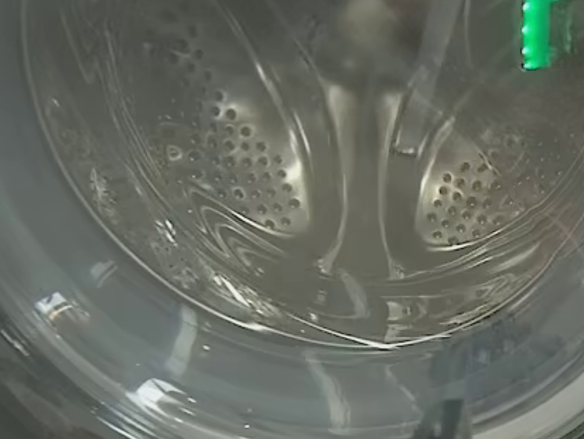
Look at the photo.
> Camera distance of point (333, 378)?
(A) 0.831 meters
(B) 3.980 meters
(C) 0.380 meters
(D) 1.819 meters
(C) 0.380 meters
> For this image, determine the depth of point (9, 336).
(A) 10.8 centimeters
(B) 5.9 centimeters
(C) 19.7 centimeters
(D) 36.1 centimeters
(D) 36.1 centimeters
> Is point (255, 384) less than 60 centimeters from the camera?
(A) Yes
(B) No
(A) Yes
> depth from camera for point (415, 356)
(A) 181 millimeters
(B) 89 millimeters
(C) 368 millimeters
(C) 368 millimeters
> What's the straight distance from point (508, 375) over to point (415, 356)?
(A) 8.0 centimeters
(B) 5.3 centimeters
(B) 5.3 centimeters
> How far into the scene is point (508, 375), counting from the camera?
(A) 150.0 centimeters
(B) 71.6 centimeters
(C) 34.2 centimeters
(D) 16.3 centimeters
(C) 34.2 centimeters
